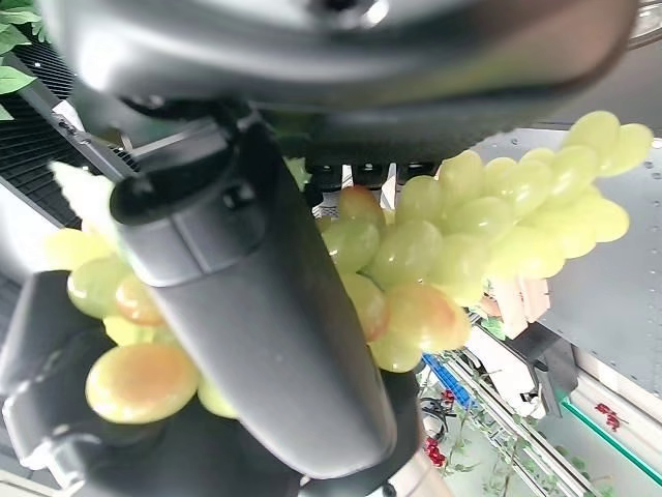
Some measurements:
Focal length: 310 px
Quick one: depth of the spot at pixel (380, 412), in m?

Depth: 0.083 m.

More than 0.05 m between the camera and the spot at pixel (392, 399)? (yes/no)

yes

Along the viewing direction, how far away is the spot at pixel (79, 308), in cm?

9.2 cm, roughly.

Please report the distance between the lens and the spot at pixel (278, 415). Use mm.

It's roughly 71 mm from the lens.

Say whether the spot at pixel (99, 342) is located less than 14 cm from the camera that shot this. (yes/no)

yes

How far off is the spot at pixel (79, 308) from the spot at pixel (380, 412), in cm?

My estimate is 9.2 cm.

